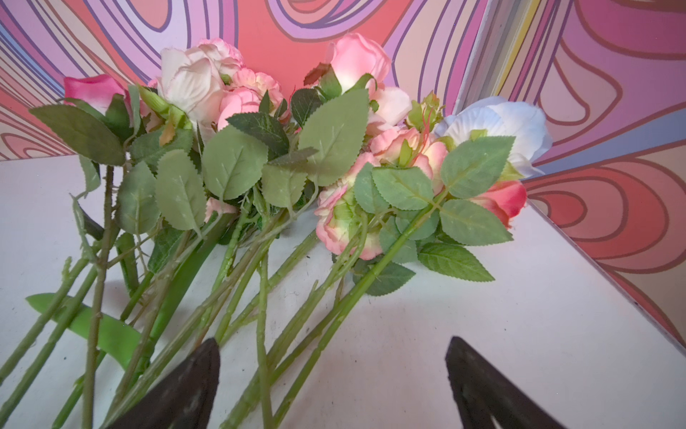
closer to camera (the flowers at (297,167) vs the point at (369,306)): The flowers at (297,167).
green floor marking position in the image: No green floor marking in view.
